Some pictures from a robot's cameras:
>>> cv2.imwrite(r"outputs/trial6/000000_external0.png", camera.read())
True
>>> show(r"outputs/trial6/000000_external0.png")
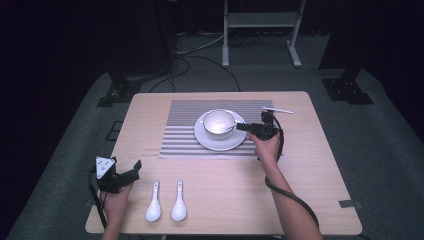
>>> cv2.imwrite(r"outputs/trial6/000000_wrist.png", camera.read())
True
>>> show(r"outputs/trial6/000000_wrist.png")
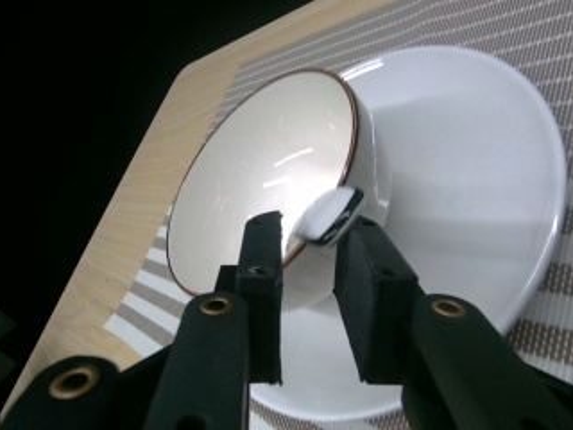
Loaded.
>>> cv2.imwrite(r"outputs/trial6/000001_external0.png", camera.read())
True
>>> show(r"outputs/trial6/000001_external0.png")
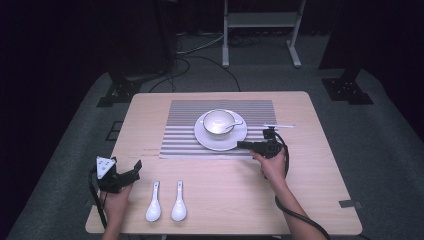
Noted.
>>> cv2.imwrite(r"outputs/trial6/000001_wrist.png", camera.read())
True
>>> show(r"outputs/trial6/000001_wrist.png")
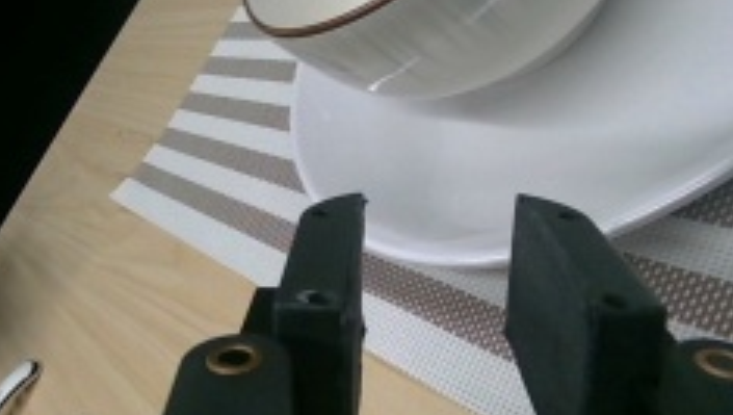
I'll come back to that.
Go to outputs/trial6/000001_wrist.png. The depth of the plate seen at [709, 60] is 16.0 cm.
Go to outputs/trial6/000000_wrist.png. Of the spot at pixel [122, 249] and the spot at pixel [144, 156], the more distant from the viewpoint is the spot at pixel [144, 156].
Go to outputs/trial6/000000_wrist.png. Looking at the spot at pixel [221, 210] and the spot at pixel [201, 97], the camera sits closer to the spot at pixel [221, 210].
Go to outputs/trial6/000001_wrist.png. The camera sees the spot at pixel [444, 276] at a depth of 18.7 cm.
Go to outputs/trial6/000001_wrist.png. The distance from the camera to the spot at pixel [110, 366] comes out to 29.2 cm.
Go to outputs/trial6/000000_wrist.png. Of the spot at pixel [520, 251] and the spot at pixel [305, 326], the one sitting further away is the spot at pixel [305, 326].
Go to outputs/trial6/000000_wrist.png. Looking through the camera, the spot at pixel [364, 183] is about 14.3 cm away.
